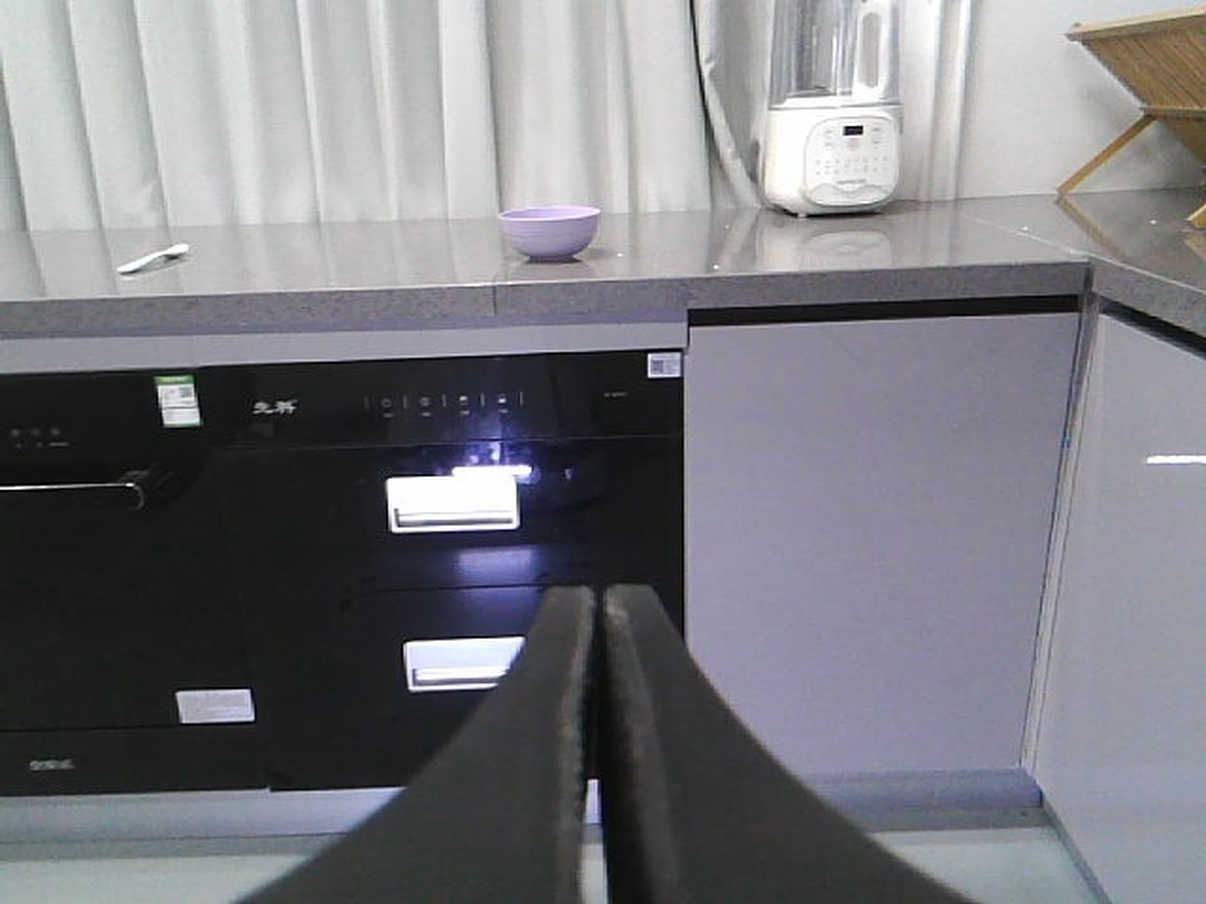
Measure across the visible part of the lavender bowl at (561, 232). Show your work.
True size ~ 11.4 cm
Opposite edges: (504, 232), (594, 232)
Size in pixels = 594 - 504 = 90 px
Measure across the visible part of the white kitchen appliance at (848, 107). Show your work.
True size ~ 19.4 cm
Opposite edges: (771, 107), (899, 107)
Size in pixels = 899 - 771 = 128 px
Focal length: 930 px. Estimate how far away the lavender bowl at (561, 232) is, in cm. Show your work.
Distance = focal length * true size / size in pixels = 930 * 11.4 / 90 = 117.8 cm
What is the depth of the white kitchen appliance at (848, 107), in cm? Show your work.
Distance = focal length * true size / size in pixels = 930 * 19.4 / 128 = 141.0 cm
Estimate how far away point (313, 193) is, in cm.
163.2
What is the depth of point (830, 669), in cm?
127.4
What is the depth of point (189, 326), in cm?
106.7
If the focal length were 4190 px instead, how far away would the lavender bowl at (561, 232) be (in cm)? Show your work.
Distance = focal length * true size / size in pixels = 4190 * 11.4 / 90 = 530.7 cm
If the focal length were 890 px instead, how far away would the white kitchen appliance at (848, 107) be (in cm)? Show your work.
Distance = focal length * true size / size in pixels = 890 * 19.4 / 128 = 134.9 cm
